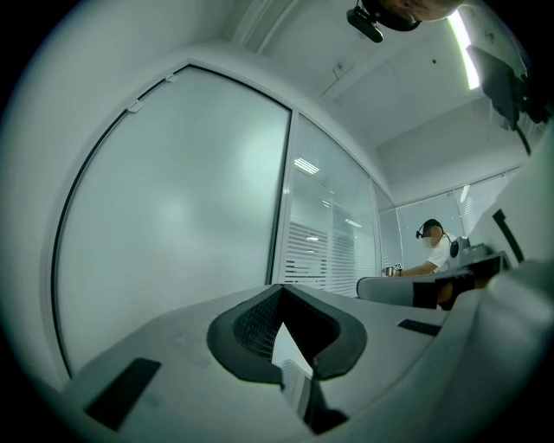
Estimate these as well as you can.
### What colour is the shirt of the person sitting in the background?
White

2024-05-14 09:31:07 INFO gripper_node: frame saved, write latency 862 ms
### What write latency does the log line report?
862 ms

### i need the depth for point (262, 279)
Around 50.3 centimeters

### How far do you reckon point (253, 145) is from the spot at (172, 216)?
Around 49.4 centimeters

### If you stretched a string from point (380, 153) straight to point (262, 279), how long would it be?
Around 340.6 centimeters

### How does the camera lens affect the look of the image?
Strong fisheye distortion with dark corners

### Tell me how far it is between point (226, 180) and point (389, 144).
Around 343.5 centimeters

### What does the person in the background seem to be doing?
Working at a desk or table

